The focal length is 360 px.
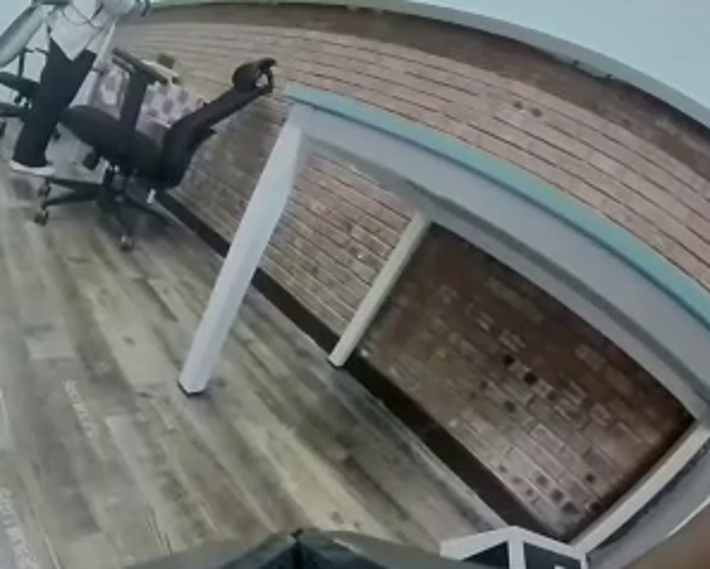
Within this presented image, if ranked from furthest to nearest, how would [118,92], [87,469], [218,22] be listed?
[218,22] → [118,92] → [87,469]

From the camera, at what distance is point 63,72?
4.917 ft

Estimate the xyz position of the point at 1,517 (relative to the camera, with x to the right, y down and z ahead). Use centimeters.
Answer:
(-53.4, 34.0, 31.1)

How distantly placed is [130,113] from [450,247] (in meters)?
1.341

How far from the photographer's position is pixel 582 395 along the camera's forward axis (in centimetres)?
105.2

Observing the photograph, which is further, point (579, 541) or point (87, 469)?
point (579, 541)

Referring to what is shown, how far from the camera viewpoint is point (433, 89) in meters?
1.416

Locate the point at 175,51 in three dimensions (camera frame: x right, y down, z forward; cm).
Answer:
(-133.4, -193.6, 249.6)

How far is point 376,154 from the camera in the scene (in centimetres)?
59.9

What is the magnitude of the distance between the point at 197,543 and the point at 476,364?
3.416 feet

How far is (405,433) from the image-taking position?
4.173ft

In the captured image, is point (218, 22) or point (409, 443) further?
point (218, 22)

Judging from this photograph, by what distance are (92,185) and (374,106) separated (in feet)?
4.492

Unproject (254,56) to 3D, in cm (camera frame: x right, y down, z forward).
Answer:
(-54.3, -138.5, 198.1)

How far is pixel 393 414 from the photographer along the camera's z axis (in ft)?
4.471

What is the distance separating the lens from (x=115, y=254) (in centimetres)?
131.1

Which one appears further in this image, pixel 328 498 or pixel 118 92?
pixel 118 92

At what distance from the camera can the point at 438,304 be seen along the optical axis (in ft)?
4.357

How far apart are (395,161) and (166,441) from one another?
71.4 cm

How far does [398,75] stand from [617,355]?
133.6 centimetres

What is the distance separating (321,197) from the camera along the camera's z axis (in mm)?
1649

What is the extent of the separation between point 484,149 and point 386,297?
0.656 meters

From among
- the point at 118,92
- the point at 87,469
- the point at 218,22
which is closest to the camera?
the point at 87,469
